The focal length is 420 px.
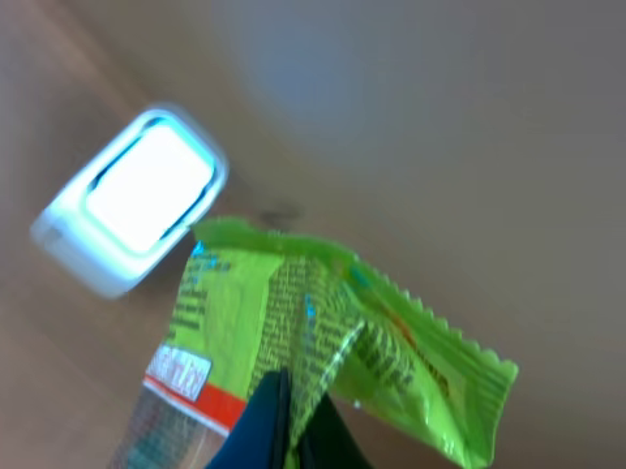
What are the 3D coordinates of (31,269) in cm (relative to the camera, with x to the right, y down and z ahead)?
(-22.8, 2.8, 32.9)

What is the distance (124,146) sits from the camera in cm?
32.3

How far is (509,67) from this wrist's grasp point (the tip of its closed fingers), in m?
0.247

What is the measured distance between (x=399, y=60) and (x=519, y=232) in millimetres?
164

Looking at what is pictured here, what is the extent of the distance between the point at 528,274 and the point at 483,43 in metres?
0.201

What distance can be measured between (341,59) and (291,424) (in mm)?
288

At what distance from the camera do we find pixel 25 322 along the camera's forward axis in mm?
319

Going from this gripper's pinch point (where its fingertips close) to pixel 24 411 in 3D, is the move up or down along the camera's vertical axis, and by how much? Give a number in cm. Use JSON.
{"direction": "down", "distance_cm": 9.9}

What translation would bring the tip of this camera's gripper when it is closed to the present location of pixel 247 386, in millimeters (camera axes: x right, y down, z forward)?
(-10, 0, 0)

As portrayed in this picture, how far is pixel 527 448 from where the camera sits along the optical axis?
584mm

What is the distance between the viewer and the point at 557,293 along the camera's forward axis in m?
0.367

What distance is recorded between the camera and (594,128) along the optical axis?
0.261 metres

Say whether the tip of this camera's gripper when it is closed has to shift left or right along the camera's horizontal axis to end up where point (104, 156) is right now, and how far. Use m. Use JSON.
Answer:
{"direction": "left", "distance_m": 0.156}

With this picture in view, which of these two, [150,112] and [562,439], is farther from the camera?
[562,439]

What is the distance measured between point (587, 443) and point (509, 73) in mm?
463

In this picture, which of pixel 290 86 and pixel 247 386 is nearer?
pixel 247 386

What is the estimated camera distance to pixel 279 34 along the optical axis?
320 millimetres

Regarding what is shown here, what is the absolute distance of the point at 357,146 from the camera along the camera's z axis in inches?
14.11

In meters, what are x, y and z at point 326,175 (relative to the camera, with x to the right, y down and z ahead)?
(0.012, -0.056, 0.400)

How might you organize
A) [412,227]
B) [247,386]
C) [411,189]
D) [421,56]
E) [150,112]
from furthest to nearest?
1. [412,227]
2. [411,189]
3. [150,112]
4. [421,56]
5. [247,386]

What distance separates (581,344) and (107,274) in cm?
43.1

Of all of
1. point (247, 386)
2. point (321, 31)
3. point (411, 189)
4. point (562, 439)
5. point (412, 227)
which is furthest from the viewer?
point (562, 439)

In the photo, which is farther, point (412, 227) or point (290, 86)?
point (412, 227)

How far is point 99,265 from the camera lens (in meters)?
0.360

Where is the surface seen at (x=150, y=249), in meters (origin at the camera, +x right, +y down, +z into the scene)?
(-0.130, 0.012, 0.332)

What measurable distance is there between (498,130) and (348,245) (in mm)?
205

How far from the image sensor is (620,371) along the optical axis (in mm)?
396
